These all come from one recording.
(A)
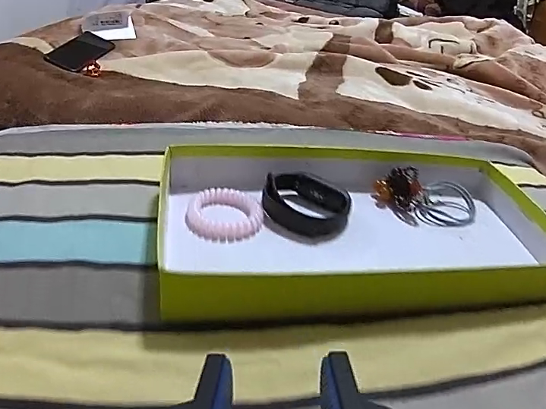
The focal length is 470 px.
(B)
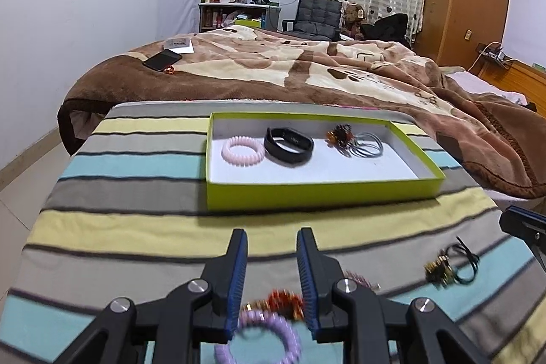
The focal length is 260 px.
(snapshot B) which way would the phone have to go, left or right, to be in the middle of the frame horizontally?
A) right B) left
A
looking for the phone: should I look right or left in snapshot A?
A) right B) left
B
